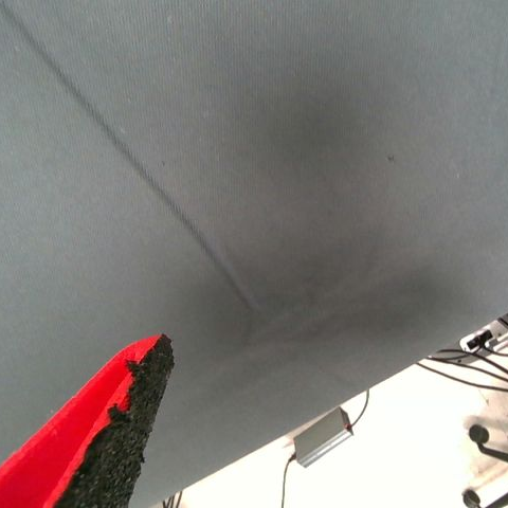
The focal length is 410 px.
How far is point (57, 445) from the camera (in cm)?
6.3
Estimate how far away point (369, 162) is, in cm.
13.9
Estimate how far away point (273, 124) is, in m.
0.129
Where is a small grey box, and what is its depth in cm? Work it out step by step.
Pixel: (313, 441)
Endpoints: (296, 455), (349, 417)
Apparent size = √((349 − 296)² + (455 − 417)²) = 65 px
Physical size ≈ 22.2 cm
Depth = focal length × physical size ÷ apparent size = 410 × 22.2 ÷ 65 = 140.0 cm
